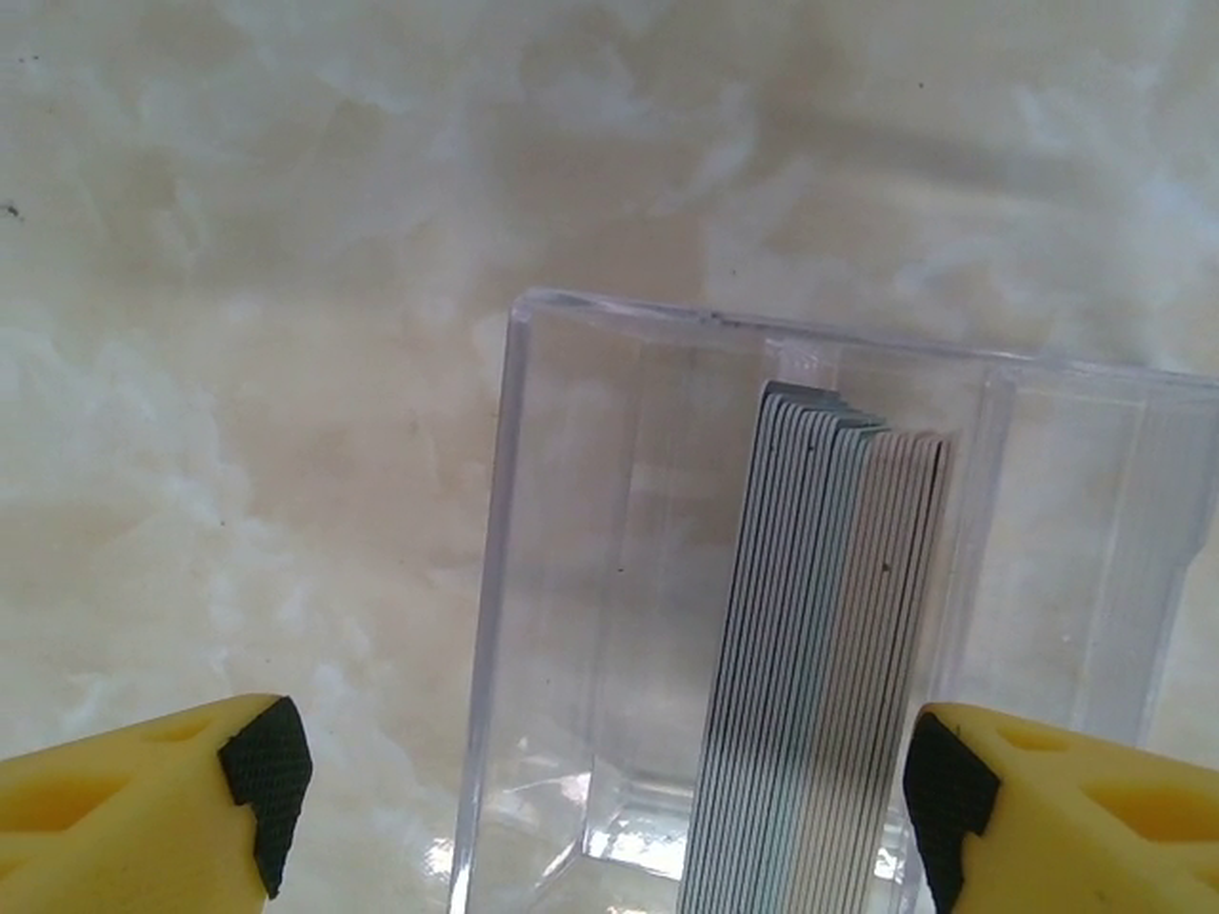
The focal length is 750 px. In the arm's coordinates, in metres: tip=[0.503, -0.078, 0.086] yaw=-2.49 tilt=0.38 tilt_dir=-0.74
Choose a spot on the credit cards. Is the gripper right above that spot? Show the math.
Credit cards: pixel (819, 650)
Going straight down, the gripper lands at: (626, 597)
Gap right in the picture: about 0.025 m
Gap up in the picture: about 0.012 m, after correcting for the viewing angle (in raw pixels, the point is below the landing spot)
Picture right, in the arm's axes = (cos(yaw), sin(yaw)) = (cos(-2.49), sin(-2.49)) = (-0.795, -0.606)
Picture up, in the arm's axes = (-sin(yaw), cos(yaw)) = (0.606, -0.795)
Move = gap right * picture right + gap up * picture up = 0.025 * (-0.795, -0.606) + 0.012 * (0.606, -0.795) = (-0.013, -0.025) m
Target = tip + move = (0.503, -0.078) + (-0.013, -0.025) = (0.490, -0.103) m
Distance to move = sqrt((-0.013)^2 + (-0.025)^2) = 0.028 m
Lined up (within 0.02 m)? 0.028 >= 0.02, so no
